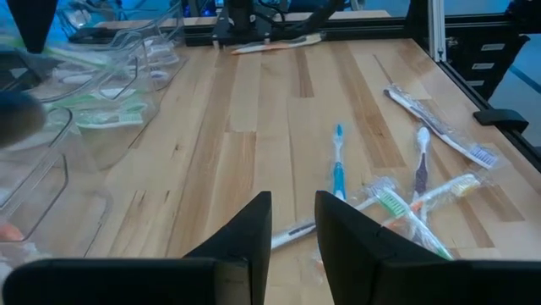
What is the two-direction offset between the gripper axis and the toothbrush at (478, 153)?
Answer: 22.4 cm to the right / 4.9 cm down.
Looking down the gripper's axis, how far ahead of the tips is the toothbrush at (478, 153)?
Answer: 19.6 cm.
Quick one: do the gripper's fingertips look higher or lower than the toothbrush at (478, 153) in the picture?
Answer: Lower.
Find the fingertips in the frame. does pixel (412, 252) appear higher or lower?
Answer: Lower.
